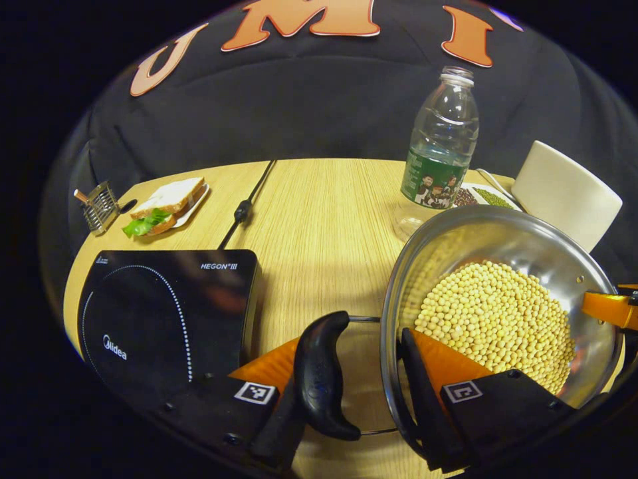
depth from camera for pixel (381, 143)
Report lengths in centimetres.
43.3 centimetres
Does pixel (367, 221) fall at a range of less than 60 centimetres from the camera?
yes
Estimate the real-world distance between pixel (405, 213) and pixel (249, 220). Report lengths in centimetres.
20.3 centimetres
